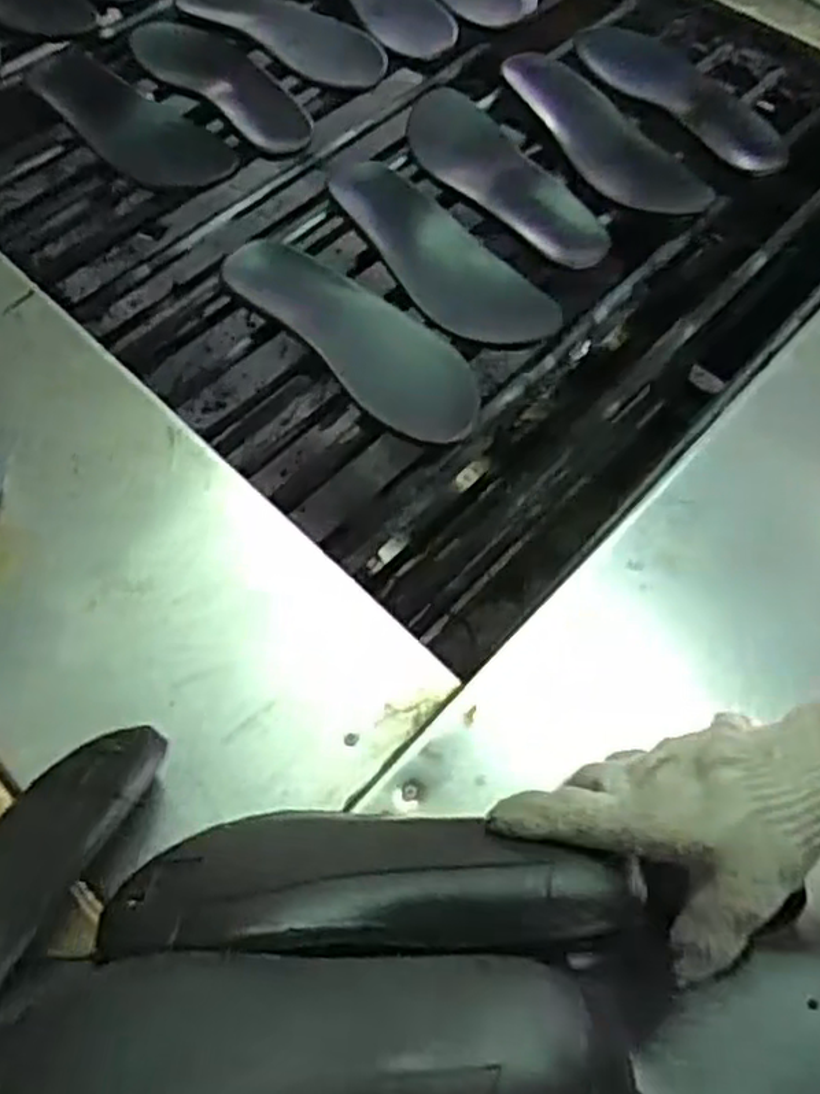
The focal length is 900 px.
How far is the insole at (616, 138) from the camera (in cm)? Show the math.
Endpoints: (505, 60), (690, 216)
True size ≈ 23.9 cm
Size in pixels = √((690 - 505)² + (216 - 60)²) = 242 px
Depth = focal length · true size / size in pixels = 900 · 23.9 / 242 = 88.9 cm
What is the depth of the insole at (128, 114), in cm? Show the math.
Endpoints: (34, 67), (218, 183)
True size ≈ 21.9 cm
Size in pixels = √((218 - 34)² + (183 - 67)²) = 218 px
Depth = focal length · true size / size in pixels = 900 · 21.9 / 218 = 90.4 cm
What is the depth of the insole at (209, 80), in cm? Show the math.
Endpoints: (136, 27), (309, 145)
True size ≈ 21.7 cm
Size in pixels = √((309 - 136)² + (145 - 27)²) = 209 px
Depth = focal length · true size / size in pixels = 900 · 21.7 / 209 = 93.4 cm
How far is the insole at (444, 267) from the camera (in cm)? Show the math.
Endpoints: (331, 174), (535, 344)
True size ≈ 23.1 cm
Size in pixels = √((535 - 331)² + (344 - 174)²) = 266 px
Depth = focal length · true size / size in pixels = 900 · 23.1 / 266 = 78.2 cm
